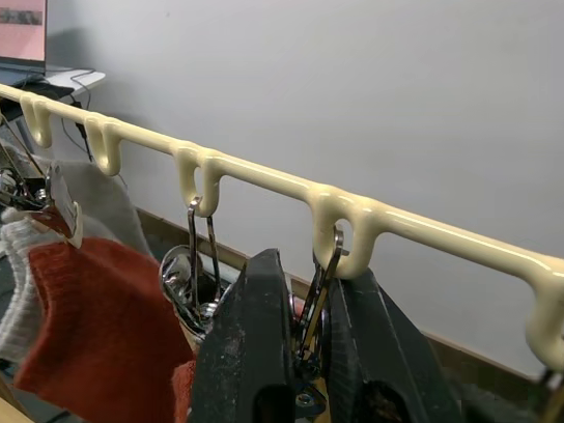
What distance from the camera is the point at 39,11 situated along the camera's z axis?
99.0 centimetres

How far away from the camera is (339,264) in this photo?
8.2cm

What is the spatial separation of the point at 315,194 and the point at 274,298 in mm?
25

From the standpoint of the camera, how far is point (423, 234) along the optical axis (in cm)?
7.7

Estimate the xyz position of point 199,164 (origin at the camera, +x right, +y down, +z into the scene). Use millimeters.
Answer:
(-20, -11, 97)

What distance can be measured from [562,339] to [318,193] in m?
0.05

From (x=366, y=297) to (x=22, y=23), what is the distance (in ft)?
4.18

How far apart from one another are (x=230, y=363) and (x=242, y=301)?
0.01 m

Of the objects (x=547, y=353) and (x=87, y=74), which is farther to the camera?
(x=87, y=74)

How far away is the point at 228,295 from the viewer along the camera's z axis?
0.08 metres

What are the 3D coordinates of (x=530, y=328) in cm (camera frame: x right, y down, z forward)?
(4.7, 2.2, 7.8)

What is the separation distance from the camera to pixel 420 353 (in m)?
0.07

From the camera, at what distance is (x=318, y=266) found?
0.09m

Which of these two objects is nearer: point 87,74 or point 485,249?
point 485,249

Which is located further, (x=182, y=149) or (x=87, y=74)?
(x=87, y=74)

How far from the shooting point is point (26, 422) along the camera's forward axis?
29.1cm

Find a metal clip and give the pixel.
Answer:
[316, 280]

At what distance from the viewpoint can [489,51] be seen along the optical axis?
2.209 feet
